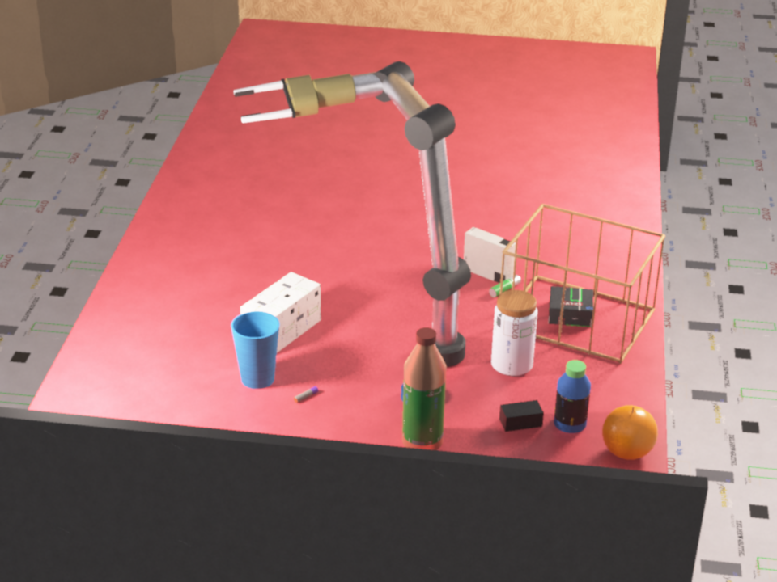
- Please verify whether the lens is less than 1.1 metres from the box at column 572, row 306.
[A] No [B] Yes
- A
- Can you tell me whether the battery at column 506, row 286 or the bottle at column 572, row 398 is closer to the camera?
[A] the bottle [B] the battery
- A
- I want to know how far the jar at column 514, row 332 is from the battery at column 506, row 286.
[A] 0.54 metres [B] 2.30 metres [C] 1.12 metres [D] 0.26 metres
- D
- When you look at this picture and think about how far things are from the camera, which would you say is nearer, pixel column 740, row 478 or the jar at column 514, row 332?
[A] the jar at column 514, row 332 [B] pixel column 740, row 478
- A
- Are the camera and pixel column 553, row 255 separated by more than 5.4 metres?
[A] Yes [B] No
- B
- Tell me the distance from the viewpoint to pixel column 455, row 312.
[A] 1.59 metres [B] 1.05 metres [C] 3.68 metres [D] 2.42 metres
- D
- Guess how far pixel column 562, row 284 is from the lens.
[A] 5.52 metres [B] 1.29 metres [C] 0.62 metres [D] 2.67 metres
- D
